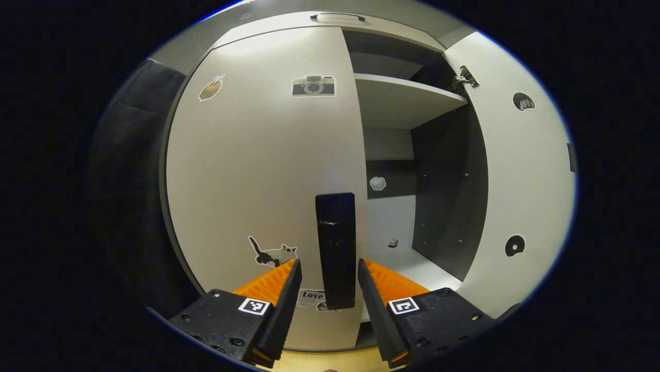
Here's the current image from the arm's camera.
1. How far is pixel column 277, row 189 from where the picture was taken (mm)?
The camera is 147 mm from pixel column 277, row 189.
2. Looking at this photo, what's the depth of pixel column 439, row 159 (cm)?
32.2 cm or so.
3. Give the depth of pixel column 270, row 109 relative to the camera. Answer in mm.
Somewhere near 141 mm.
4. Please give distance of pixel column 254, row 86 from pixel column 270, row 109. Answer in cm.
Around 4.7 cm, point to point.
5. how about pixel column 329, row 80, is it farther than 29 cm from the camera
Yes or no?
No
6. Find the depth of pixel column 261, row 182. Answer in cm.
It's roughly 14.6 cm from the lens.
